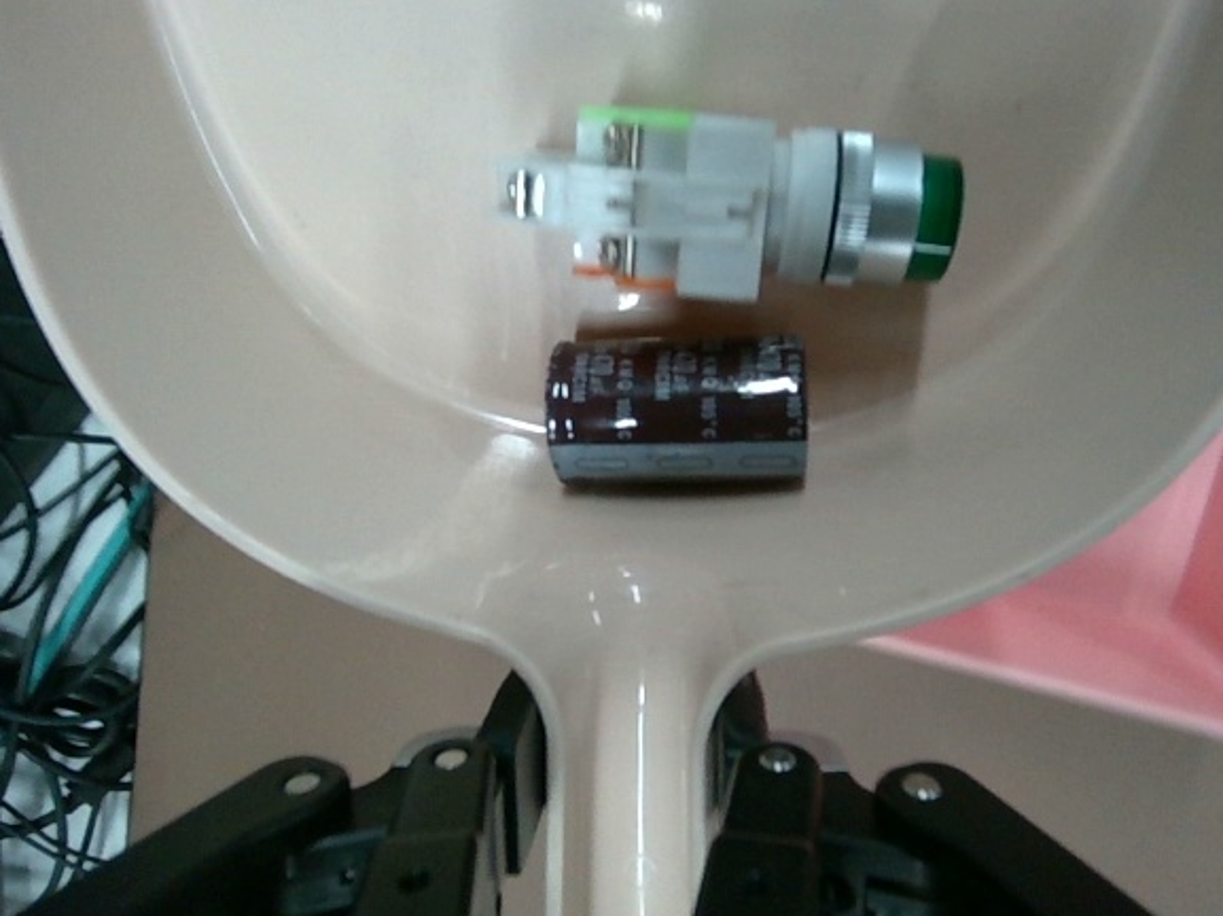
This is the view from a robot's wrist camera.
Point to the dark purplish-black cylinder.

(679, 414)

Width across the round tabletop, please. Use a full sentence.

I don't see the round tabletop anywhere in the frame.

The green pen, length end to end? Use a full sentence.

I don't see a green pen.

